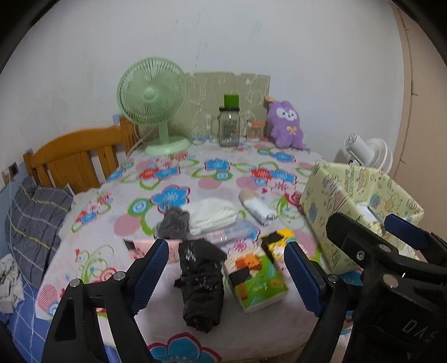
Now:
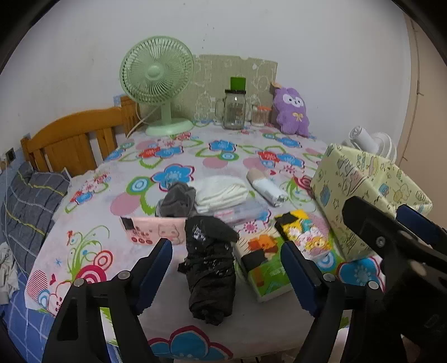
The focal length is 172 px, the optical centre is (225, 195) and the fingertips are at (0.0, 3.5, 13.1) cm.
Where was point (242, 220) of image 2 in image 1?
[232, 239]
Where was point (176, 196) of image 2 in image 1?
[171, 220]
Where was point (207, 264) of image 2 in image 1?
[198, 280]
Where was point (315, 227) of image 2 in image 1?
[300, 244]
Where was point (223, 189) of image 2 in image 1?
[214, 212]
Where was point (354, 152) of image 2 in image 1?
[342, 167]
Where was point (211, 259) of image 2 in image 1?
[201, 276]
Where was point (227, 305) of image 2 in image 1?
[215, 316]
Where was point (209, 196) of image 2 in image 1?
[201, 220]
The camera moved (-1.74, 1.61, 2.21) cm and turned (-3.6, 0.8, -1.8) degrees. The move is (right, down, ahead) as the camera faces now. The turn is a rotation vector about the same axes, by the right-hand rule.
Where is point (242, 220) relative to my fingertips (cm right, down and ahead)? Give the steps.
Match in image 1: (232, 239)
Lens distortion: small
Corrected for the turn = (232, 239) rotated by (3.6, -0.8, 1.8) degrees = (228, 228)
Shift in x = 228 - 242 = -14 px
Pixels from centre = 228 - 225 = 3 px
Depth = (focal length * move right - pixels from centre * move ahead) / shift = (172 * (-1.74) - 3 * 2.21) / (-14) = (-299.28 - 6.63) / (-14) = -305.91 / (-14) = 21.9 cm
Right of the camera = (x - centre x) * depth / focal length = (242 - 225) * 21.9 / 172 = 2.2 cm
Down from the camera = (y - centre y) * depth / focal length = (220 - 195) * 21.9 / 172 = 3.2 cm
Offset = (right, down, depth) - fingertips = (2.2, 3.2, 21.9) - (0.0, 3.5, 13.1) = (2.2, -0.3, 8.8) cm
Between the fingers? no
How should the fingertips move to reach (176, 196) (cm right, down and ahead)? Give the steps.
Match in image 1: (171, 220)
Lens distortion: too large to triangulate
Depth ~ 18.6 cm
Right of the camera ~ -5.5 cm
Down from the camera ~ 0.1 cm
Offset = (right, down, depth) - fingertips = (-5.5, 0.1, 18.6) - (0.0, 3.5, 13.1) = (-5.5, -3.4, 5.5) cm
Between the fingers? no
